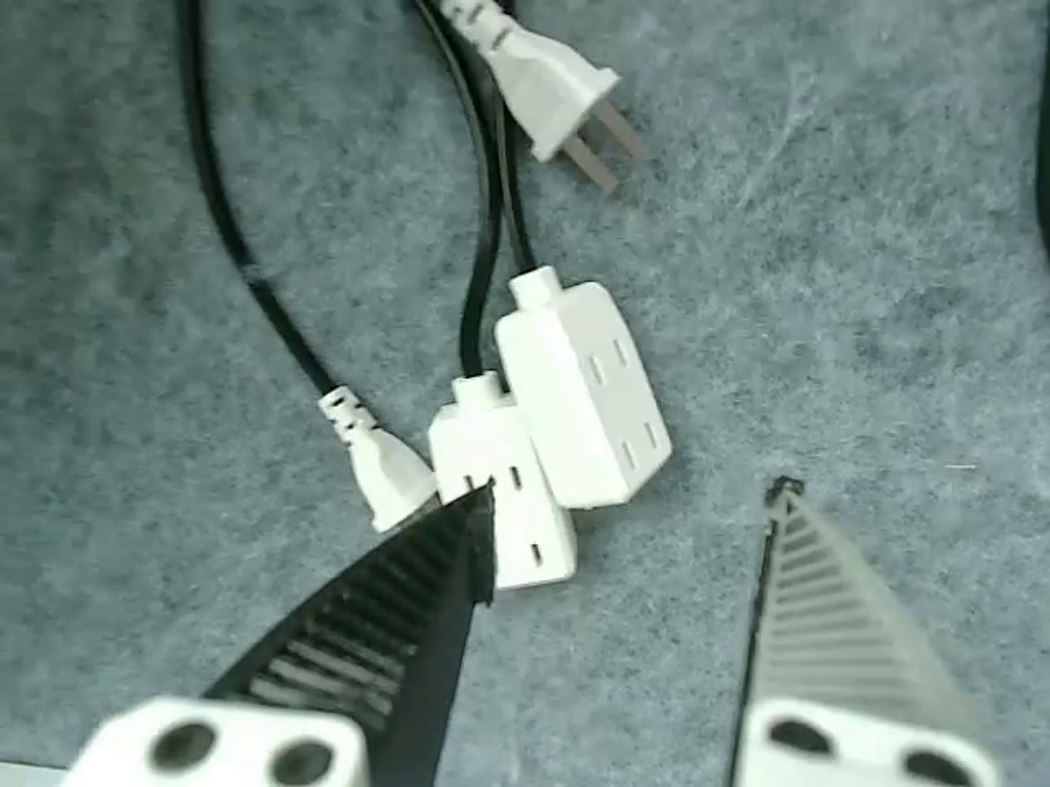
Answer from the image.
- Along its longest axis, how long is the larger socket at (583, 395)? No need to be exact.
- ~6 centimeters
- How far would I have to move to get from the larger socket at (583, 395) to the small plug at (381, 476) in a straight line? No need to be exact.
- ~6 centimeters
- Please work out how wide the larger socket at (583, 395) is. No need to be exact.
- ~3 centimeters
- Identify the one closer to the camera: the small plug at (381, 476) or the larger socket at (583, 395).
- The larger socket
